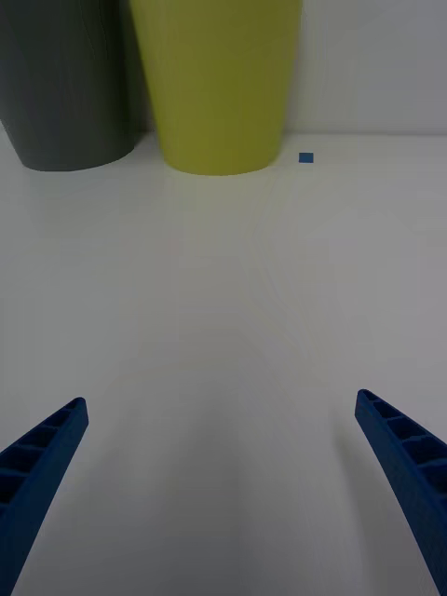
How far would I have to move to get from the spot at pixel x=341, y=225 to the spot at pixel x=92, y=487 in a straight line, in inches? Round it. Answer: 11 inches
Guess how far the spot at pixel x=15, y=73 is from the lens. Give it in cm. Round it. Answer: 39 centimetres
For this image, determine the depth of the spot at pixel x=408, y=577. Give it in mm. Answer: 136 millimetres
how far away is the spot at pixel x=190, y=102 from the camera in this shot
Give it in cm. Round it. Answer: 39 centimetres
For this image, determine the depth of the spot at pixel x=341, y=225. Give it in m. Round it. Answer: 0.34 metres
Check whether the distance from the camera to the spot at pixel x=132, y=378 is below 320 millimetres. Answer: Yes
